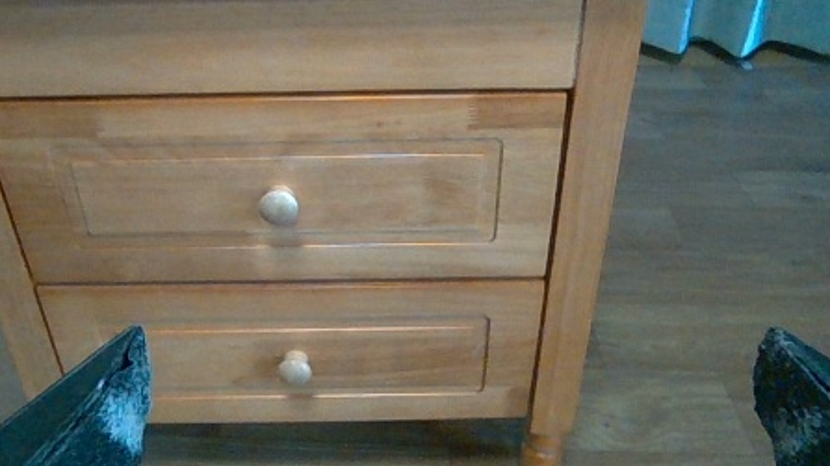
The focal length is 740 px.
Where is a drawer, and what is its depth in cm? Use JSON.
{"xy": [214, 188], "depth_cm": 48.9}
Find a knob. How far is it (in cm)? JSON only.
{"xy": [279, 207], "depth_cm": 47.9}
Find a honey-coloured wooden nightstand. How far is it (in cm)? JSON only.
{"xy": [285, 114], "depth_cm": 46.2}
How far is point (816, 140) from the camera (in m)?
1.202
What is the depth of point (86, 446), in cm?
8.0
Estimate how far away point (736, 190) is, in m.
1.080
